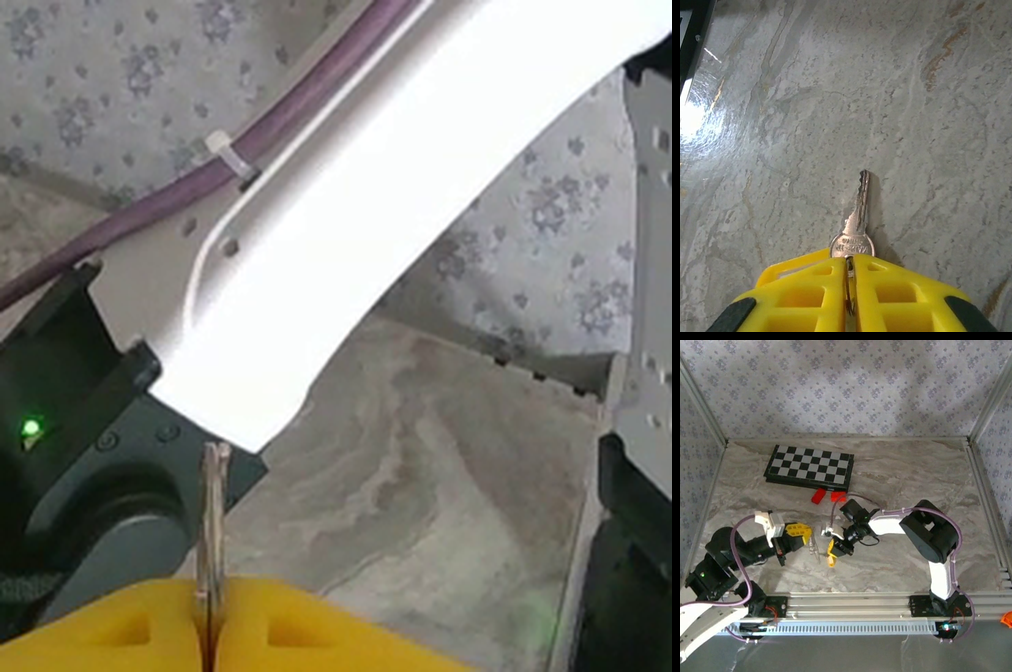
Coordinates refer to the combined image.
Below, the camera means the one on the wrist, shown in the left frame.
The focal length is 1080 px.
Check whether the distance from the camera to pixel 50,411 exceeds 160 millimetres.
Yes.
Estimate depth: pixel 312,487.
63.0 centimetres.
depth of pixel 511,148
29.8 centimetres.
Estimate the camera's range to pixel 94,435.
27.9 centimetres.
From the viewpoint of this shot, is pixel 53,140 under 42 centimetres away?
No.
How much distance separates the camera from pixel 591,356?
86.0 centimetres.
